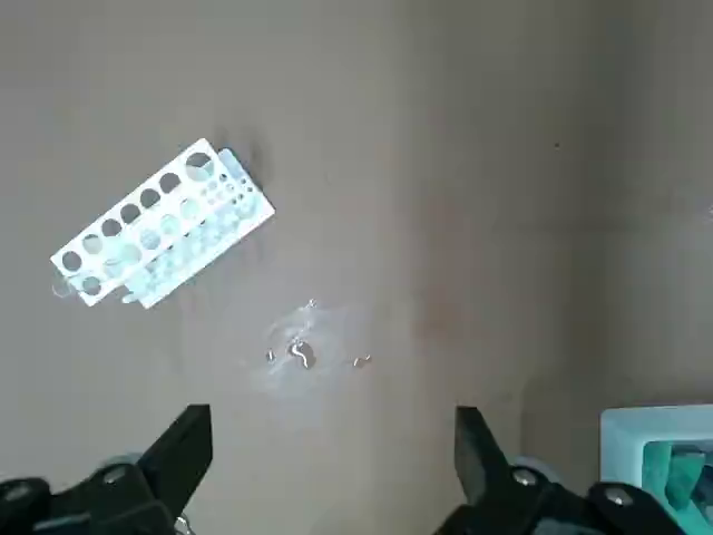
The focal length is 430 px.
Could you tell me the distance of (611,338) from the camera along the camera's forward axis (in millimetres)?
582

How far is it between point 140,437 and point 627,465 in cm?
66.4

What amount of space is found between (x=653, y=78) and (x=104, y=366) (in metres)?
0.81

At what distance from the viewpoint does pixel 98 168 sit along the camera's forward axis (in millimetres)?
551

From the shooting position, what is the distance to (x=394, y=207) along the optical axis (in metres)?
0.56

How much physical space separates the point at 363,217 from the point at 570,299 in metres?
0.30

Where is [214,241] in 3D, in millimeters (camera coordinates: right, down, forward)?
(-186, -42, 557)

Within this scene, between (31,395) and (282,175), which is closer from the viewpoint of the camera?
(282,175)

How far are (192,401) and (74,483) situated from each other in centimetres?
22.4

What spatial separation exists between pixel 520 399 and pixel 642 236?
0.880 ft

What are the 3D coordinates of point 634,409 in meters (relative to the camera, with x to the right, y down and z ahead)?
(0.381, 0.188, 0.591)

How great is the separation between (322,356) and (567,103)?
451mm

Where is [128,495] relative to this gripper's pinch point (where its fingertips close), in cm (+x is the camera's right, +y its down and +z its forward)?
(-4.0, -0.4, -6.5)

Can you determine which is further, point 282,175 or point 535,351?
point 535,351

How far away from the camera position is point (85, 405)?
23.91 inches

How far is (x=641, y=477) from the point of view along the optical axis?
54.7 cm

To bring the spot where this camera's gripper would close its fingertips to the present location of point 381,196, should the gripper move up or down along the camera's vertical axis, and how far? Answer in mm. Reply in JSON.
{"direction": "up", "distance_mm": 149}

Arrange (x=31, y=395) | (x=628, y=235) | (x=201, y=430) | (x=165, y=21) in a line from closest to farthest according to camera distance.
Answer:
(x=201, y=430), (x=165, y=21), (x=628, y=235), (x=31, y=395)

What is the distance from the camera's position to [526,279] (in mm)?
570

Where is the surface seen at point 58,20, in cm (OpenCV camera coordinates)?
(-36.5, -30.8, 52.3)

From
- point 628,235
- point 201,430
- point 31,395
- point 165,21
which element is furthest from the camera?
point 31,395

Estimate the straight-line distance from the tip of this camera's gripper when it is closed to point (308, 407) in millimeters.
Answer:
473

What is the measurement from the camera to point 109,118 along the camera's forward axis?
54.1 centimetres

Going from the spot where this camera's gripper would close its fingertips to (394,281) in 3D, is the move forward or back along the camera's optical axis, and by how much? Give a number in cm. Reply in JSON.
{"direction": "forward", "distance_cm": 41.6}

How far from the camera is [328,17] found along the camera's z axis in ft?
1.70

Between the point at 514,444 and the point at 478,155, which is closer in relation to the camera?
the point at 478,155

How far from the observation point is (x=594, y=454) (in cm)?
61.0
